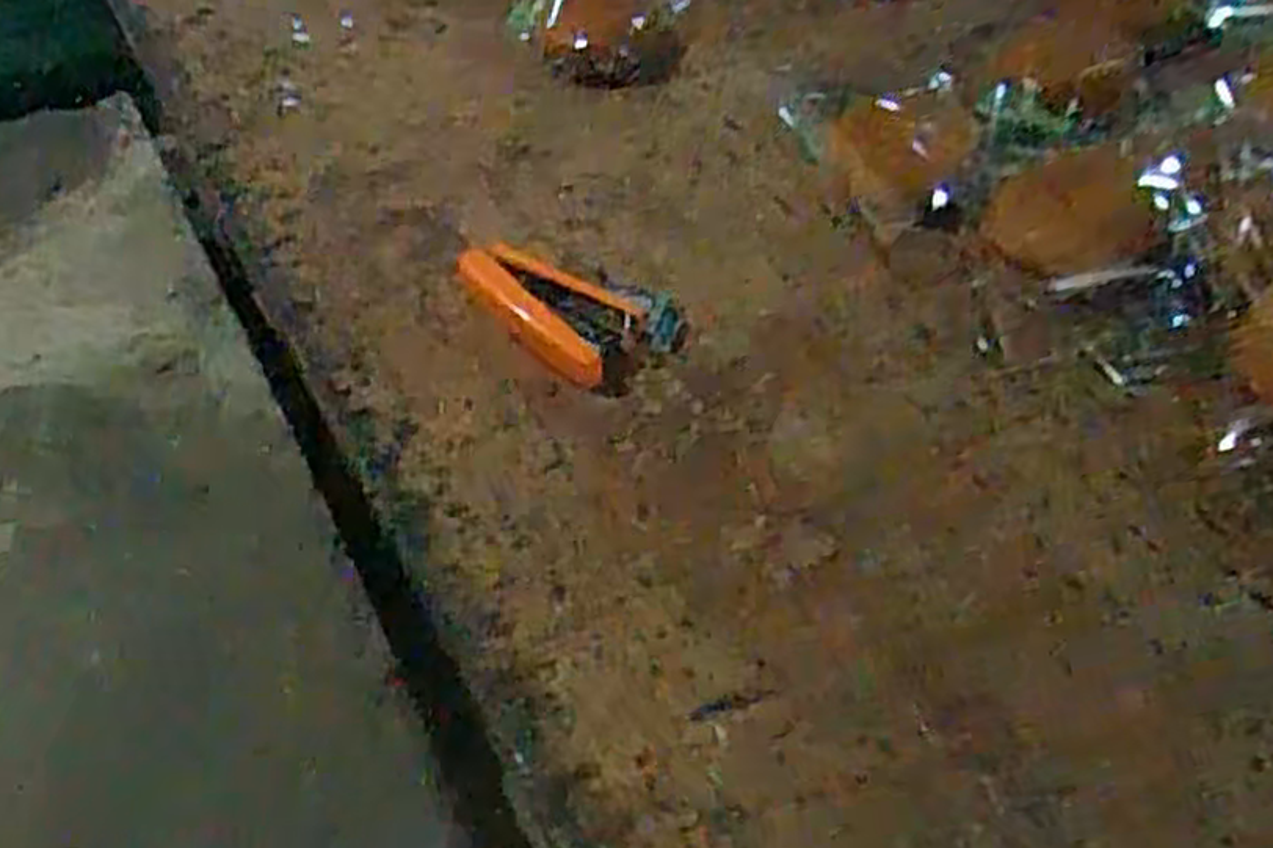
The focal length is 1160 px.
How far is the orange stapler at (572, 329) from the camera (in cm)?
56.5
